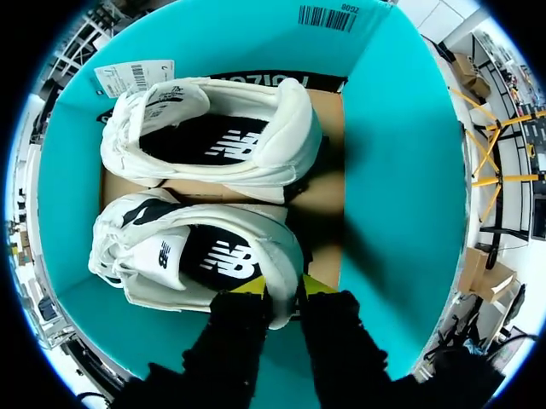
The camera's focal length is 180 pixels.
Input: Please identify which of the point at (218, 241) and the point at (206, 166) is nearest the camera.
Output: The point at (206, 166)
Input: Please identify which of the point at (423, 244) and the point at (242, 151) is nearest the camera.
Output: The point at (423, 244)
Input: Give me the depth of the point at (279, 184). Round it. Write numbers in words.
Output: Thirteen centimetres
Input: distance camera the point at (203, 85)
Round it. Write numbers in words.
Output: Ten centimetres
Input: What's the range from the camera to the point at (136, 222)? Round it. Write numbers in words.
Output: Eleven centimetres
